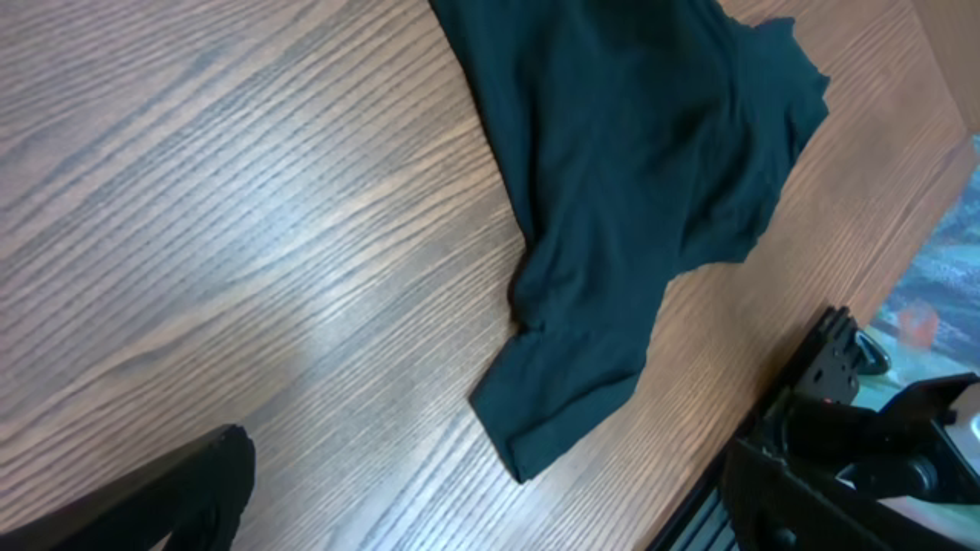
- Q: how far are the fingertips from the fabric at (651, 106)?
- 0.423 metres
